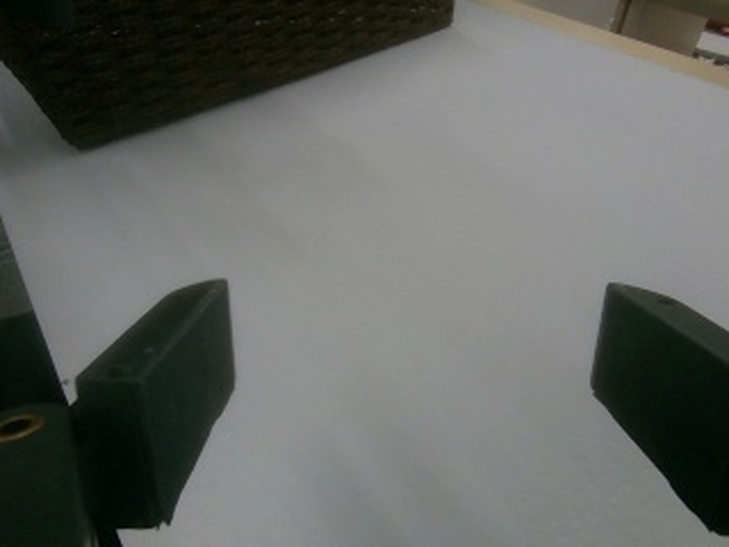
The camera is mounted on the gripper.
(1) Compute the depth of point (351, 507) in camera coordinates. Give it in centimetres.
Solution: 17.5 cm
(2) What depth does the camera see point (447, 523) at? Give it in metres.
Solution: 0.169 m
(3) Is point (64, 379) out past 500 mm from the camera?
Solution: No
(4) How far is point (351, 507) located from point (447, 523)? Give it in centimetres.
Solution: 3.4 cm
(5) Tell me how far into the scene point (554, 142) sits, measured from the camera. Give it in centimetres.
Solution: 33.6 cm
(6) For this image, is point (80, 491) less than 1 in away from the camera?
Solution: No
